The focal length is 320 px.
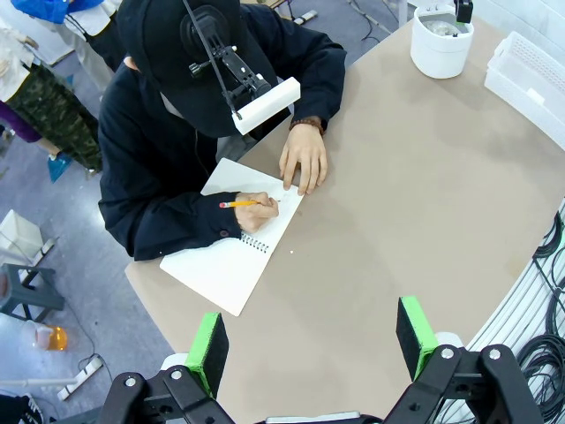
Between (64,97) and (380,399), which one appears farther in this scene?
(64,97)

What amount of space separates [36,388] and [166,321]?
205.0cm

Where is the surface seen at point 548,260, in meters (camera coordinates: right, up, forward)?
(0.665, -0.109, 0.591)

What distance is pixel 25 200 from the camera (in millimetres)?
2066

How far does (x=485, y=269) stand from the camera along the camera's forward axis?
510 mm

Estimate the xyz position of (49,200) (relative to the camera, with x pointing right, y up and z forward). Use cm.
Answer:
(-176.5, 11.7, 198.4)

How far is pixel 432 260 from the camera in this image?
0.54 metres

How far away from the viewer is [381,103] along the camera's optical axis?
66.4cm

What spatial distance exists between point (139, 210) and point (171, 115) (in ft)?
0.68

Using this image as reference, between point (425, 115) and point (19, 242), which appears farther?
point (19, 242)

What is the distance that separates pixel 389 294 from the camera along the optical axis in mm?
538

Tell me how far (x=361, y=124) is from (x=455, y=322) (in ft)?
1.46

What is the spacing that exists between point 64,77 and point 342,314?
3.46 m

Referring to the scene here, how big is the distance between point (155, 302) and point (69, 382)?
4.855 ft

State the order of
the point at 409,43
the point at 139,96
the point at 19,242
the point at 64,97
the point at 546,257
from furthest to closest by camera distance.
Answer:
the point at 19,242 > the point at 64,97 > the point at 409,43 > the point at 546,257 > the point at 139,96

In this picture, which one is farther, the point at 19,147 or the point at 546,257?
the point at 19,147

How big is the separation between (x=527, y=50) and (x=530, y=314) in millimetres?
670

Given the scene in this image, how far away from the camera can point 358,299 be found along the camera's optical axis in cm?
54.7

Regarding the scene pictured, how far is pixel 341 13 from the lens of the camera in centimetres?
201.4

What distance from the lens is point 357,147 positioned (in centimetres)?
64.1

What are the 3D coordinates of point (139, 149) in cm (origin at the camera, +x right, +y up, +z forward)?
(-29.2, 13.7, 60.5)

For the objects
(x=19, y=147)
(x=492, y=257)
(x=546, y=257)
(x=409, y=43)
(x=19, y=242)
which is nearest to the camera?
(x=492, y=257)

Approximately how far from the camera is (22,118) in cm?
138.0
